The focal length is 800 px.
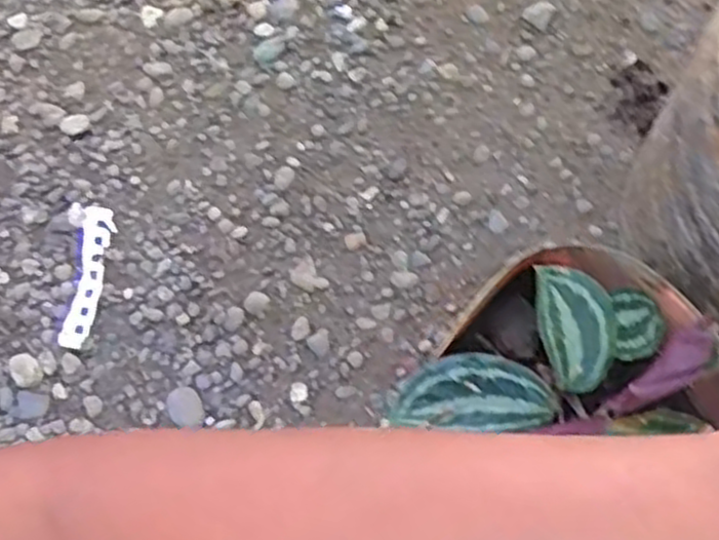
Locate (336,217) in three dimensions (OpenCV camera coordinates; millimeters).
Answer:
(-16, -37, 564)

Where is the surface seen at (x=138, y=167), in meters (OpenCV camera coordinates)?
(-0.160, -0.074, 0.579)

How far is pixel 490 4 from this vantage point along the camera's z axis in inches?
24.18

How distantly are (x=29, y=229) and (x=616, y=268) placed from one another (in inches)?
15.53

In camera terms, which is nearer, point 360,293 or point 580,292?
point 580,292

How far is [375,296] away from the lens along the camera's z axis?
54.7 cm

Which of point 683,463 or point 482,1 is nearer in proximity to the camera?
point 683,463

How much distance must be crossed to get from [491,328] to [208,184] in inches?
9.80

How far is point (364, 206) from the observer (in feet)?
1.864

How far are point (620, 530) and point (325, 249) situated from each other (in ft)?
1.137

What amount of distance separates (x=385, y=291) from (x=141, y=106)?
23.0 centimetres

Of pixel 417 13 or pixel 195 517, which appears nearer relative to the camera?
pixel 195 517

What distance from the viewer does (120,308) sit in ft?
1.782

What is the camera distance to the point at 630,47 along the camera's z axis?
59.4cm

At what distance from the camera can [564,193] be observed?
1.853ft

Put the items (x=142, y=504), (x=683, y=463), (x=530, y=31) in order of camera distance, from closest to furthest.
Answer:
1. (x=142, y=504)
2. (x=683, y=463)
3. (x=530, y=31)

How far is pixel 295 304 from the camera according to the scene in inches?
21.42

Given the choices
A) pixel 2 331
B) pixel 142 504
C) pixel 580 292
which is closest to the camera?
pixel 142 504

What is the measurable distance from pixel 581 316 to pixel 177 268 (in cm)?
29.0

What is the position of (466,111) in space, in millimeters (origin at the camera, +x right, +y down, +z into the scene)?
(79, -118, 591)

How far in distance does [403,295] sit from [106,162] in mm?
237

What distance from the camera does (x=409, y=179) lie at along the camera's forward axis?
57.5cm

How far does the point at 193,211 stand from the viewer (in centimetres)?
56.4
